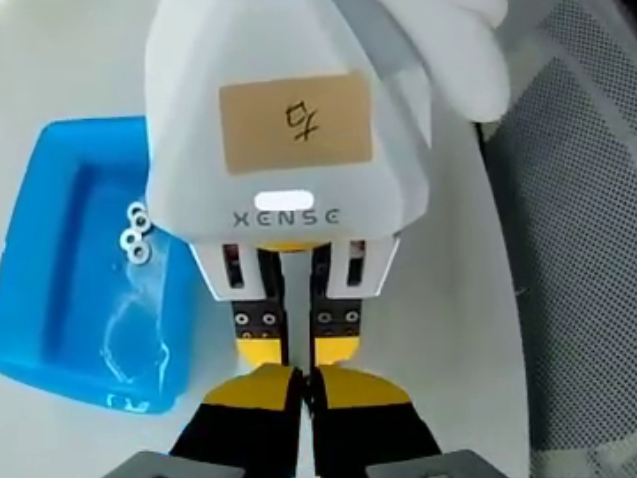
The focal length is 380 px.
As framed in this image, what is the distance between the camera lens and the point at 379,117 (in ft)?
0.20

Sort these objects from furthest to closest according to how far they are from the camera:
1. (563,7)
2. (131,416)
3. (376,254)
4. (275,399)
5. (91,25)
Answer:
(91,25)
(563,7)
(131,416)
(376,254)
(275,399)

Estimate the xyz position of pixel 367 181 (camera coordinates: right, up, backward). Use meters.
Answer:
(0.008, 0.010, -0.063)

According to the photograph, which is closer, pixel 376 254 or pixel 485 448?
pixel 376 254

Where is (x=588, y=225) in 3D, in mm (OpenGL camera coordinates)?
(196, 4, -221)

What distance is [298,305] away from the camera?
226 mm

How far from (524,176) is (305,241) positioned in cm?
27.7

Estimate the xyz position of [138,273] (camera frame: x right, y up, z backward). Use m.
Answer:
(-0.114, -0.024, -0.220)

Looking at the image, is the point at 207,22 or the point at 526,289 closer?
the point at 207,22

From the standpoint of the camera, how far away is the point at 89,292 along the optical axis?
21.2cm

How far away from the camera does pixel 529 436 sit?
22.2 cm

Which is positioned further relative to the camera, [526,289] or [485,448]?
[526,289]

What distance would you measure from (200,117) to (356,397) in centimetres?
7.4

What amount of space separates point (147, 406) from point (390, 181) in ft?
0.50

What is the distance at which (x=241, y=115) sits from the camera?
0.06 meters

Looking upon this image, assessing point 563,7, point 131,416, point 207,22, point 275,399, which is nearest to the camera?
point 207,22

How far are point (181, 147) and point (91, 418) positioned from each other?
21.8 centimetres

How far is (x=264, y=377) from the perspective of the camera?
0.11m

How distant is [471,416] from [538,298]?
0.11 m

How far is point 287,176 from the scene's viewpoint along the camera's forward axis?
61mm

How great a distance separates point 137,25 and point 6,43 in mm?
202

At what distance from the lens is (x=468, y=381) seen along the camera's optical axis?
216 millimetres

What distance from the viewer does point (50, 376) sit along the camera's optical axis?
0.15 metres
